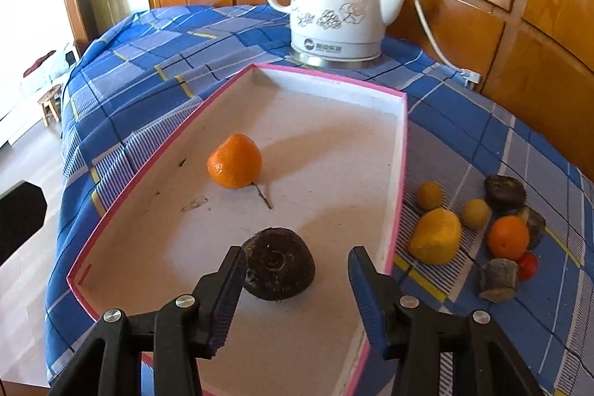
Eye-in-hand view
Suppose this picture is shown in a mirrored, selfie-style preview. Does the orange located at (233, 165) appear on the right or left side of the white kettle?
a. right b. left
=> a.
If the camera focused exactly on the orange located at (233, 165), would the white kettle be blurred because it lies in front of the focus or behind the focus?
a. behind the focus b. in front of the focus
=> a.
To grab the white kettle from the side while staying clear of the yellow fruit located at (435, 241), approach from its right or left side, camera's view?
a. right b. left
=> b.
Would an on-camera flash light the orange located at (233, 165) more strongly than the white kettle?
a. yes b. no
=> a.
Which side of the yellow fruit located at (435, 241) would I tap, left or right as seen in the image, to move it closer to the orange located at (233, 165)?
a. left b. right
=> b.
Suppose a haze effect is added that grows stronger toward the top of the picture; which of the orange located at (233, 165) or the white kettle looks hazier?
a. the white kettle b. the orange
=> a.
